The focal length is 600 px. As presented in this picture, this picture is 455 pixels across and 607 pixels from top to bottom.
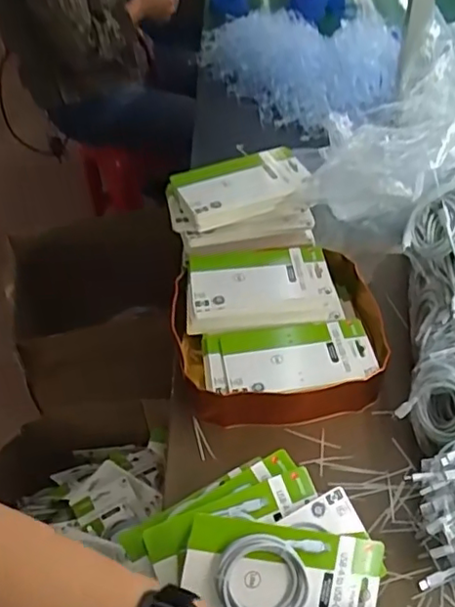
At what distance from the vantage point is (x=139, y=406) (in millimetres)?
1183

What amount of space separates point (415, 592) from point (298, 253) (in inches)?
18.27

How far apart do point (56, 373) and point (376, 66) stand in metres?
0.91

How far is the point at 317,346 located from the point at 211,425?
0.16 meters

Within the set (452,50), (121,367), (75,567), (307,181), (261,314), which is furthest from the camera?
(121,367)

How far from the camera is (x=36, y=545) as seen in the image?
0.35 metres

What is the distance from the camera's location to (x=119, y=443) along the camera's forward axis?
1.22 metres

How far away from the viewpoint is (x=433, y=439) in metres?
0.64

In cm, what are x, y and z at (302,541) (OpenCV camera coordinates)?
(6.7, 21.5, 50.7)

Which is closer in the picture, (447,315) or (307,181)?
(447,315)

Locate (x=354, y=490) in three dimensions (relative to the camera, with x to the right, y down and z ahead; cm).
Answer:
(14.2, 20.9, 63.1)

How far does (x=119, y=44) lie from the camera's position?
1.70 metres

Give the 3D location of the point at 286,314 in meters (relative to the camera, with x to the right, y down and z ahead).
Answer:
(0.077, 0.018, 0.768)

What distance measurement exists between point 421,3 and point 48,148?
106.7 cm

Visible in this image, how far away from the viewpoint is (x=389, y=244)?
915 millimetres

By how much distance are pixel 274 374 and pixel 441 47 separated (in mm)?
794

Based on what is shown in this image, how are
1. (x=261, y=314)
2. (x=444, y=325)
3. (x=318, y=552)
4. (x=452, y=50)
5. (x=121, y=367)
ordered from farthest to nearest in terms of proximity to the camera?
(x=121, y=367) > (x=452, y=50) > (x=261, y=314) > (x=444, y=325) > (x=318, y=552)

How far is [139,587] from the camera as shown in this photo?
355 mm

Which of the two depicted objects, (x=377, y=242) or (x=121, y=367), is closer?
(x=377, y=242)

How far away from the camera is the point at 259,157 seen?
0.91m

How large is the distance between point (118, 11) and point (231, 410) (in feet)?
4.38

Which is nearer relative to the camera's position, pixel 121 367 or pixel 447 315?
pixel 447 315

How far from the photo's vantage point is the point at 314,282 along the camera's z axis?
0.79m
